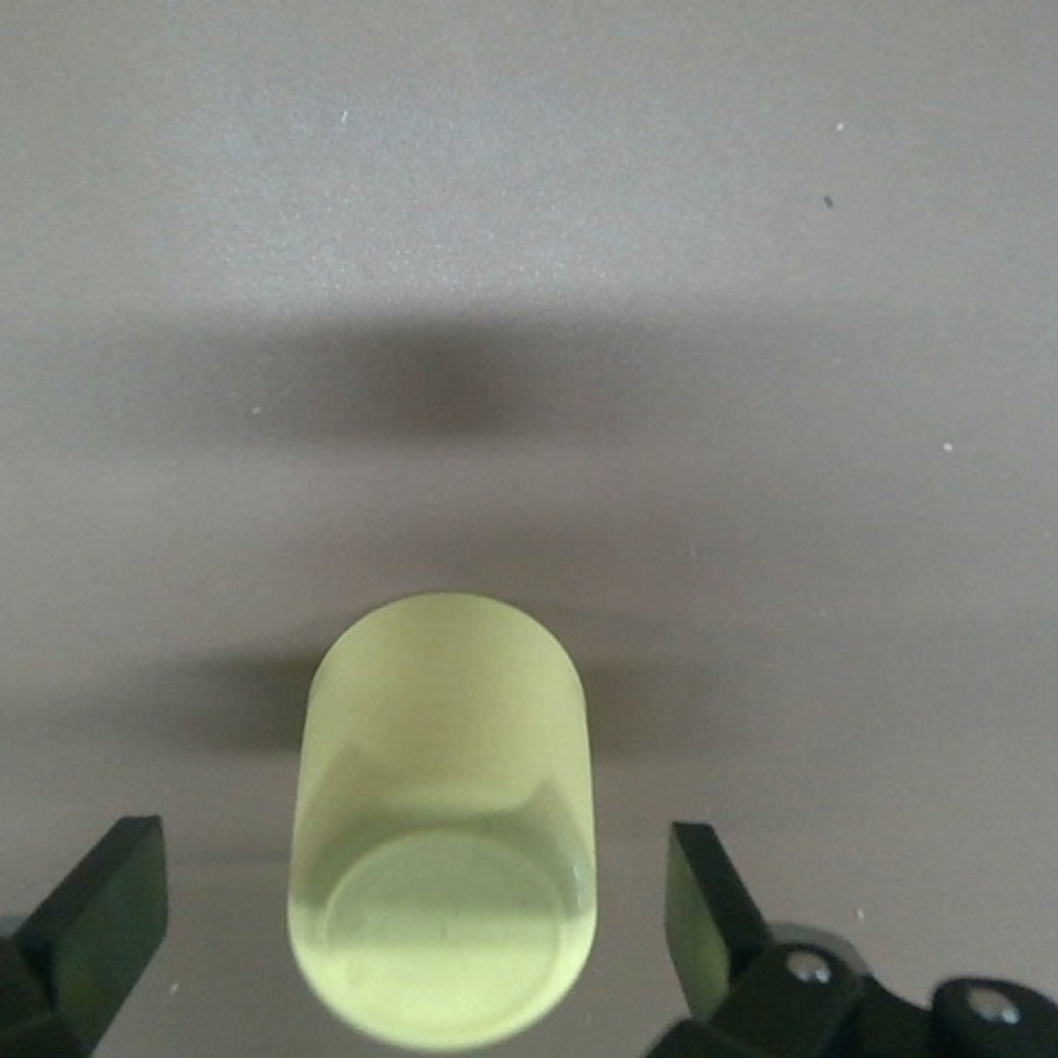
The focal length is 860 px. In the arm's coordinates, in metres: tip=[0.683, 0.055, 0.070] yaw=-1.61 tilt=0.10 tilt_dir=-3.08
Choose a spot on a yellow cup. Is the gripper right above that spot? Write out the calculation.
Yellow cup: at (444, 818)
Going straight down, the gripper lands at: (425, 842)
Error right in the image ≈ 0.005 m
Error up in the image ≈ 0.012 m
Image right, in the arm's axes = (cos(yaw), sin(yaw)) = (cos(-1.61), sin(-1.61)) = (-0.039, -0.999)
Image up, in the arm's axes = (-sin(yaw), cos(yaw)) = (0.999, -0.039)
Move = error right * image right + error up * image up = 0.005 * (-0.039, -0.999) + 0.012 * (0.999, -0.039) = (0.012, -0.005) m
Goal = tip + move = (0.683, 0.055) + (0.012, -0.005) = (0.695, 0.050) m
Length of the move = sqrt(0.012^2 + (-0.005)^2) = 0.013 m
Lined up (within 0.02 m)? 0.013 < 0.02, so yes
